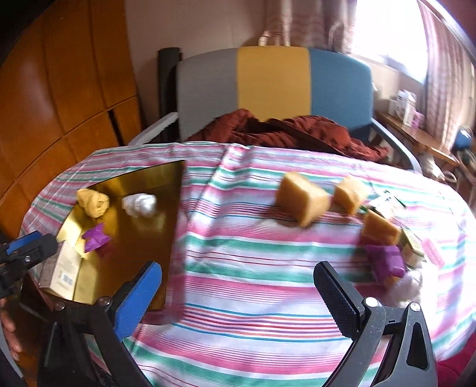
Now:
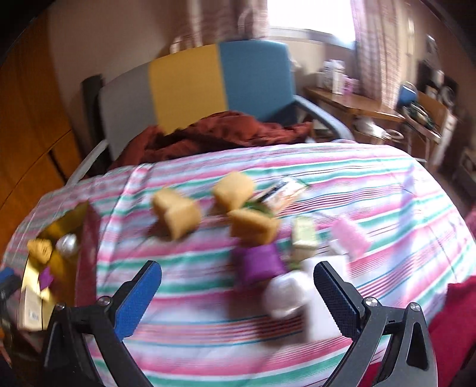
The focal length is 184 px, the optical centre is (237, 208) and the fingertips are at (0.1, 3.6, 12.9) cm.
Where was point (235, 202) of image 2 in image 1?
[357, 204]
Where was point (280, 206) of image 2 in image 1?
[387, 217]
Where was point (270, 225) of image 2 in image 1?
[398, 229]
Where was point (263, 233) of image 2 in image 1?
[393, 235]
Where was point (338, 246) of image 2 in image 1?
[428, 260]
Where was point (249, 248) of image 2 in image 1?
[383, 246]
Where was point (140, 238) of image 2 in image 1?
[253, 217]
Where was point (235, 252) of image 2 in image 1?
[369, 249]
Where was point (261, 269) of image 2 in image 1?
[397, 265]
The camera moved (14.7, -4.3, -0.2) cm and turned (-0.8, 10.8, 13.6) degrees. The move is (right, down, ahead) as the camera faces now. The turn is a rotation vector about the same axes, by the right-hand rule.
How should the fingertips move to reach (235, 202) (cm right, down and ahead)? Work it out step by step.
Match in image 1: (357, 204)
Lens distortion: too large to triangulate
Depth by eye ≈ 30.0 cm
Right of the camera = (x - centre x) · depth / focal length = (235 - 237) · 30.0 / 184 = -0.3 cm
Down from the camera = (y - centre y) · depth / focal length = (202 - 208) · 30.0 / 184 = -1.0 cm
From the fingertips = (right, down, depth) - fingertips = (-0.3, -1.0, 30.0) - (0.1, 3.6, 12.9) = (-0.4, -4.6, 17.1) cm
Would the fingertips close on that exact spot? no
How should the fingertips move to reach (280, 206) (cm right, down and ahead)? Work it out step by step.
Match in image 1: (387, 217)
Lens distortion: too large to triangulate
Depth by eye ≈ 29.5 cm
Right of the camera = (x - centre x) · depth / focal length = (280 - 237) · 29.5 / 184 = 6.9 cm
Down from the camera = (y - centre y) · depth / focal length = (206 - 208) · 29.5 / 184 = -0.3 cm
From the fingertips = (right, down, depth) - fingertips = (6.9, -0.3, 29.5) - (0.1, 3.6, 12.9) = (6.8, -3.9, 16.6) cm
Would the fingertips close on that exact spot? no
